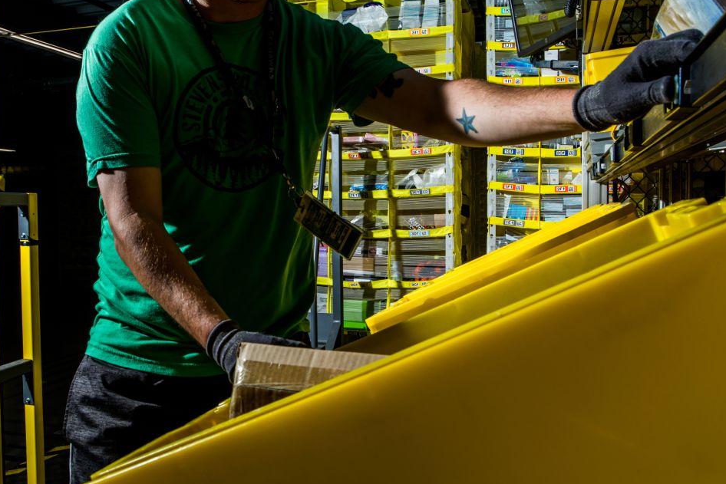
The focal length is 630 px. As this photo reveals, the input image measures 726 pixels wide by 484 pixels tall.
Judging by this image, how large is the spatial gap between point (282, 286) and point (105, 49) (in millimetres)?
623

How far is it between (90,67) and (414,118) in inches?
28.8

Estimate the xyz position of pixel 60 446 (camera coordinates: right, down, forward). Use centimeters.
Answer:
(-201, 136, 410)

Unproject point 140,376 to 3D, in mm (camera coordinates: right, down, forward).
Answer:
(-484, 294, 1354)

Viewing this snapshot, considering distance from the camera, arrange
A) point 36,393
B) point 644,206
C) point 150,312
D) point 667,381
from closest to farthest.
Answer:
point 667,381
point 150,312
point 36,393
point 644,206

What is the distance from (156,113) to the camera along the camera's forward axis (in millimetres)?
1324

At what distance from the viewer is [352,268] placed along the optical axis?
18.6 ft

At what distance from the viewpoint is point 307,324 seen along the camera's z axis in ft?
5.41

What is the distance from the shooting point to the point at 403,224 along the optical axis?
560 cm

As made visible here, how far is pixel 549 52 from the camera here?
4593mm

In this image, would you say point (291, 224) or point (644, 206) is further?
point (644, 206)

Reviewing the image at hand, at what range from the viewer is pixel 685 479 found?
0.60 meters

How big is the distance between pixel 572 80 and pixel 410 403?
5109 mm

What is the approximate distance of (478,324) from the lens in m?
0.63

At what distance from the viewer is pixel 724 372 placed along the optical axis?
582mm

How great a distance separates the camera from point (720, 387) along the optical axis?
583mm

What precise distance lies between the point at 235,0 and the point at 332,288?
3.87 m

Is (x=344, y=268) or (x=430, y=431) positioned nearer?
(x=430, y=431)

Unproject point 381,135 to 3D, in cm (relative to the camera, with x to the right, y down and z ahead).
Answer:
(16, -94, 553)

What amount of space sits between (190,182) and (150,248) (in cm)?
23

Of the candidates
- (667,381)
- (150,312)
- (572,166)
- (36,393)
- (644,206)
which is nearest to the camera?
(667,381)

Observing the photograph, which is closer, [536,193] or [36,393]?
[36,393]

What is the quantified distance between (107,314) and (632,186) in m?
2.91
